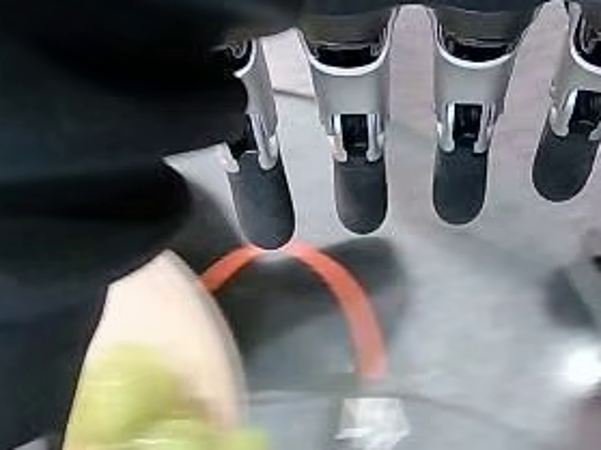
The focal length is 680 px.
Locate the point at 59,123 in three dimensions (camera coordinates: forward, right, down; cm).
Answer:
(5.6, -1.7, -0.7)

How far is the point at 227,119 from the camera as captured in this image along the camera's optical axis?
72 millimetres

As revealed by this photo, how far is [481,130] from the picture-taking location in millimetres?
153

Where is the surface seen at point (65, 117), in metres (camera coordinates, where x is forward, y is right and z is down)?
(0.056, -0.017, -0.007)

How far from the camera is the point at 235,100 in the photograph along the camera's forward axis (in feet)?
0.237

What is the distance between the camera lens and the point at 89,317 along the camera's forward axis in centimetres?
7.9

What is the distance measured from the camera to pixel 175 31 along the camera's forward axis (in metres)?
0.061

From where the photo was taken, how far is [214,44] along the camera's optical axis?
66mm

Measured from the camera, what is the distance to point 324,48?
125mm

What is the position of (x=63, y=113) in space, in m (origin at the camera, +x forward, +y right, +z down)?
(0.056, -0.017, -0.008)

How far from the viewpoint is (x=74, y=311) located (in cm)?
7.0

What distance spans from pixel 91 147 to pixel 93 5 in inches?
0.40

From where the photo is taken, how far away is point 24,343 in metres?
0.072
